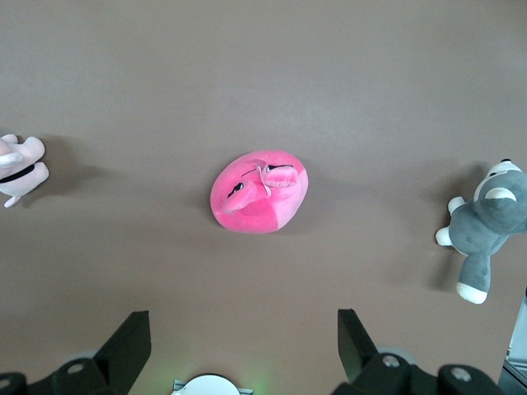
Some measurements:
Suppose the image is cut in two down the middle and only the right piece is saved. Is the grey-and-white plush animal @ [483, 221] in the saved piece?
yes
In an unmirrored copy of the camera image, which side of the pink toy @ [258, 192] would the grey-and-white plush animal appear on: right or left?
right
